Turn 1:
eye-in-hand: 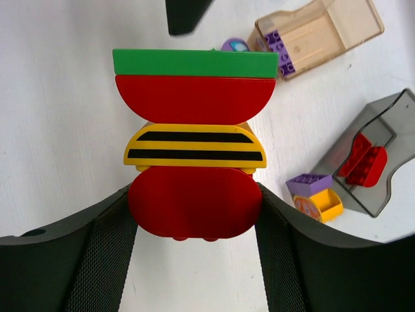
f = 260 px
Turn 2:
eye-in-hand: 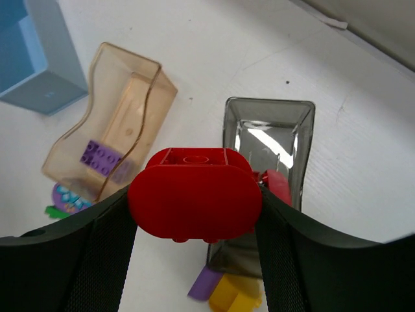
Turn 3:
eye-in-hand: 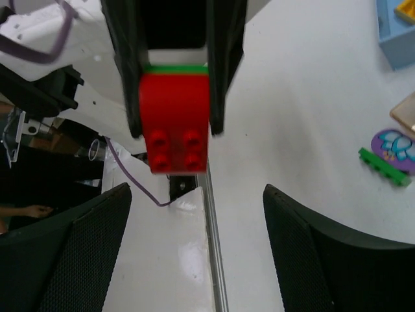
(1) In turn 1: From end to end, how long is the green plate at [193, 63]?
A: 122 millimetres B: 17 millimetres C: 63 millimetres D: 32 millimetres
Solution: C
